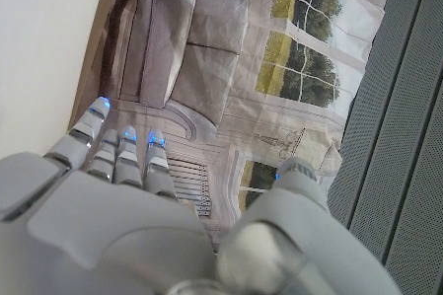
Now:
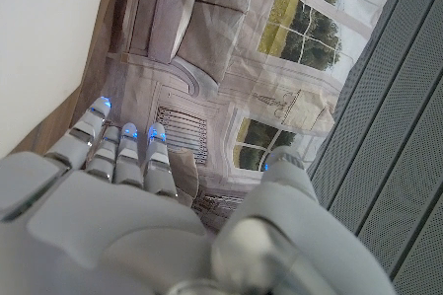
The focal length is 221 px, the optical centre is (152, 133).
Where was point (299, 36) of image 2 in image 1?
[296, 74]
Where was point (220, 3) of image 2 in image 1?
[212, 45]
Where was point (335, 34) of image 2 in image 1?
[332, 70]
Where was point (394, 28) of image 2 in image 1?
[377, 59]
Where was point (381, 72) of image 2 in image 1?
[372, 101]
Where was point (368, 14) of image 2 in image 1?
[359, 49]
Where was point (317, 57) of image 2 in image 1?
[317, 94]
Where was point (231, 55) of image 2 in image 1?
[227, 96]
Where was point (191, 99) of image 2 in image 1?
[189, 143]
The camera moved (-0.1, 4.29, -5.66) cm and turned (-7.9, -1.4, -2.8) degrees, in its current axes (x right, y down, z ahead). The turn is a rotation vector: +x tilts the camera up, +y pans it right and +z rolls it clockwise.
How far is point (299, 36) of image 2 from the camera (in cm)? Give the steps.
Same point in image 1: (296, 74)
Lens distortion: small, but non-square pixels can throw off triangulation
Depth ≈ 61.1 cm
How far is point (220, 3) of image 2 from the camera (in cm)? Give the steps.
Same point in image 1: (212, 45)
Lens distortion: small, but non-square pixels can throw off triangulation
Depth ≈ 60.5 cm
